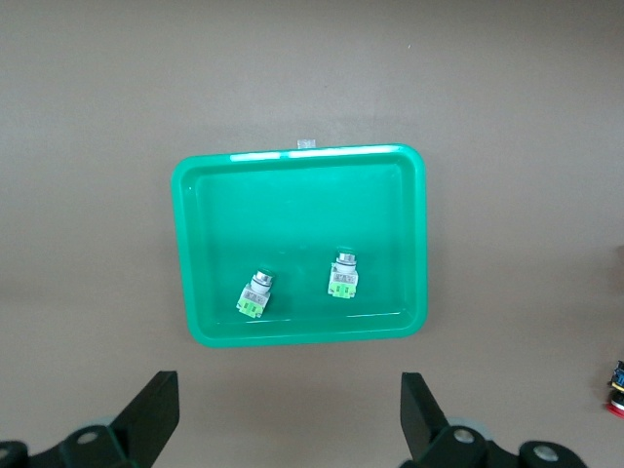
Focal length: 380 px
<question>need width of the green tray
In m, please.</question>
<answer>0.334</answer>
